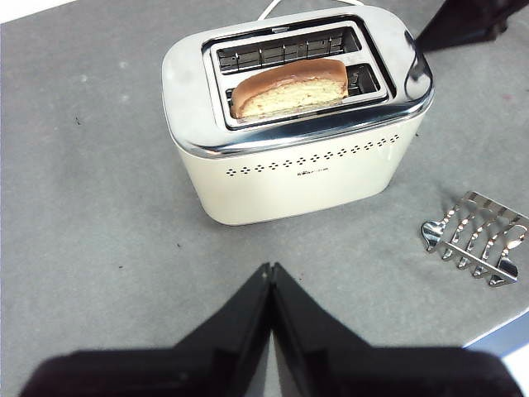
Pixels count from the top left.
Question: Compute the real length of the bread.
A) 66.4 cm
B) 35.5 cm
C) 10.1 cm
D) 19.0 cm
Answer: C) 10.1 cm

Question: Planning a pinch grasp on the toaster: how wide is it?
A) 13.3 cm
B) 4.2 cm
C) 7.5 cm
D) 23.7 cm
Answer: D) 23.7 cm

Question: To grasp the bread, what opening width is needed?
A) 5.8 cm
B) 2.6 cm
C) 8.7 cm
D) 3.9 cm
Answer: D) 3.9 cm

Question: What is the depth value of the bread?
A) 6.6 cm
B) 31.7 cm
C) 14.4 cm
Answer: B) 31.7 cm

